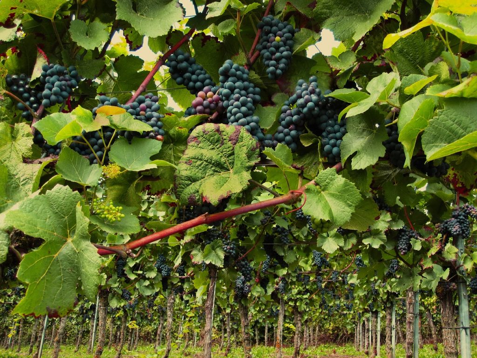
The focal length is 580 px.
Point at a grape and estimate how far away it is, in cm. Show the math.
Location: (275, 45)
Endpoints: (274, 17), (277, 78)
Apparent span = √((277 − 274)² + (78 − 17)²) = 61 px
Real span ≈ 11.4 cm
Distance = focal length × real span ÷ apparent span = 580 × 11.4 ÷ 61 = 108.4 cm
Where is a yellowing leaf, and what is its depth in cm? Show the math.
Location: (111, 110)
Endpoints: (96, 110), (125, 111)
Apparent span = √((125 − 96)² + (111 − 110)²) = 29 px
Real span ≈ 5.0 cm
Distance = focal length × real span ÷ apparent span = 580 × 5.0 ÷ 29 = 100.0 cm
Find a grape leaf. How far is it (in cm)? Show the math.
Location: (55, 252)
Endpoints: (53, 188), (57, 314)
Apparent span = √((57 − 53)² + (314 − 188)²) = 126 px
Real span ≈ 19.8 cm
Distance = focal length × real span ÷ apparent span = 580 × 19.8 ÷ 126 = 91.1 cm
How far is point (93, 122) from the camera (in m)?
0.987
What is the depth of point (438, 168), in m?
1.088
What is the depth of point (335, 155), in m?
1.062
